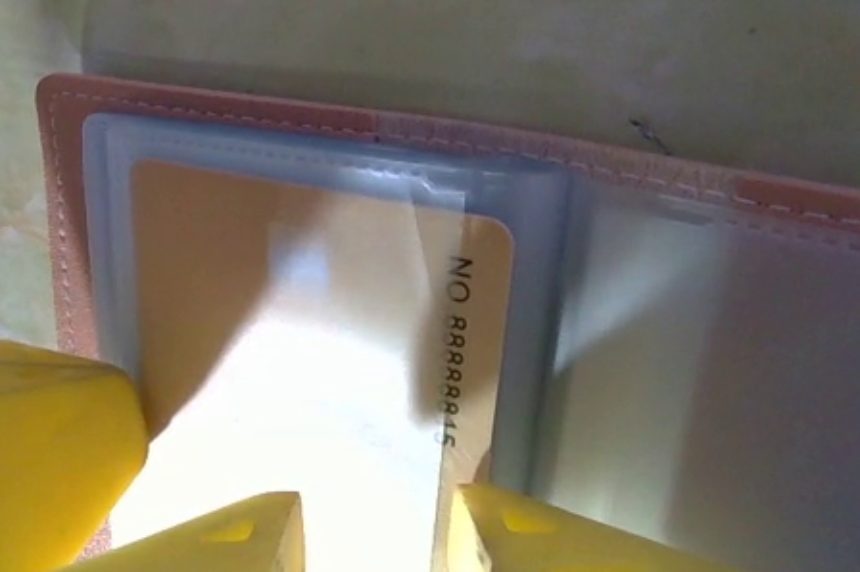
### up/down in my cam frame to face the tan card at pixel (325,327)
up

